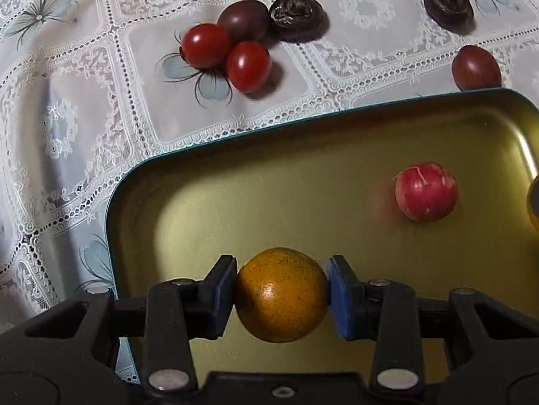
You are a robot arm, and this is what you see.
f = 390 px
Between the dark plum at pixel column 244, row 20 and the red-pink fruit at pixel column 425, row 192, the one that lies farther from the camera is the dark plum.
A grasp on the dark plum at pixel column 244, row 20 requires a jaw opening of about 4 centimeters.
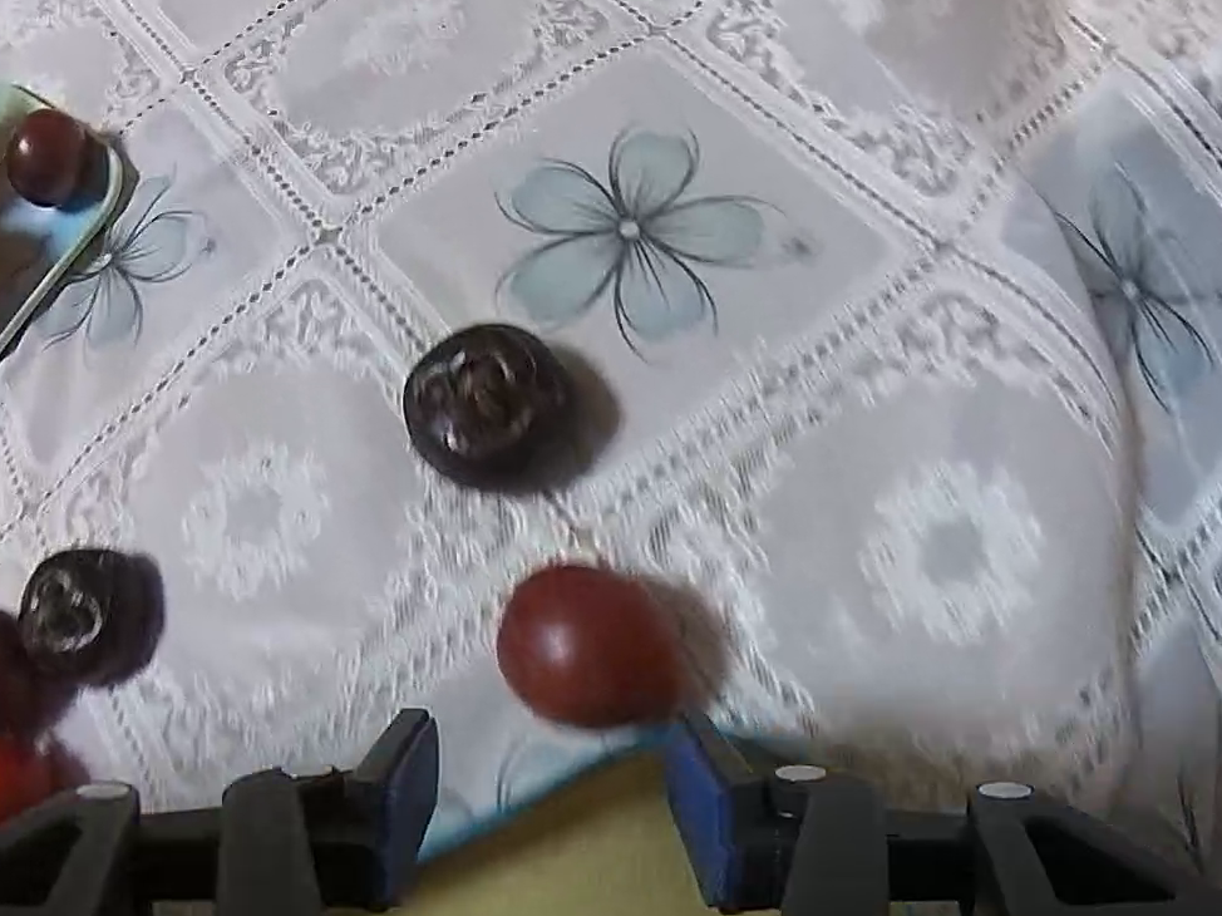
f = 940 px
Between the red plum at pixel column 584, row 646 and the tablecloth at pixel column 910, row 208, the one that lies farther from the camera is the tablecloth.
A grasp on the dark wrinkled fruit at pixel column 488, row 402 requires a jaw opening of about 4 centimeters.
